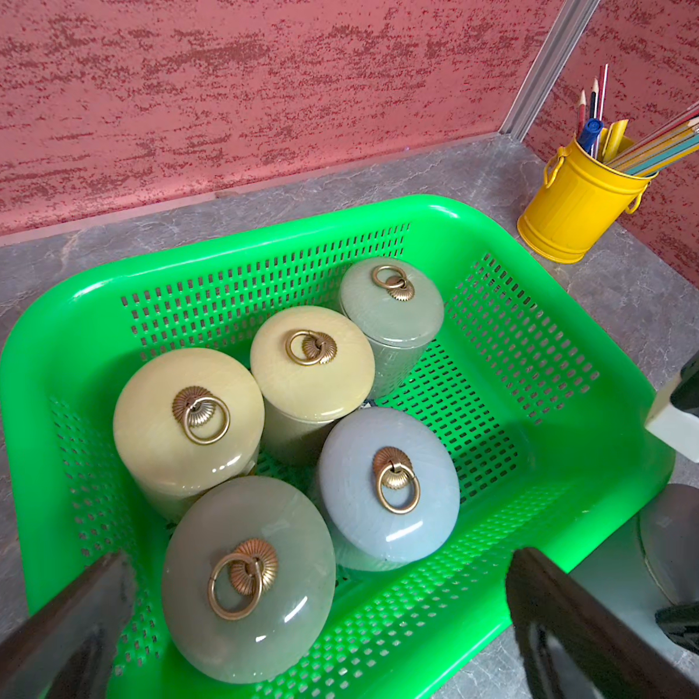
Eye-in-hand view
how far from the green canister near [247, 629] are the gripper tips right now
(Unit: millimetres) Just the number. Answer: 100
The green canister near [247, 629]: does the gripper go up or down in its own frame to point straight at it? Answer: down
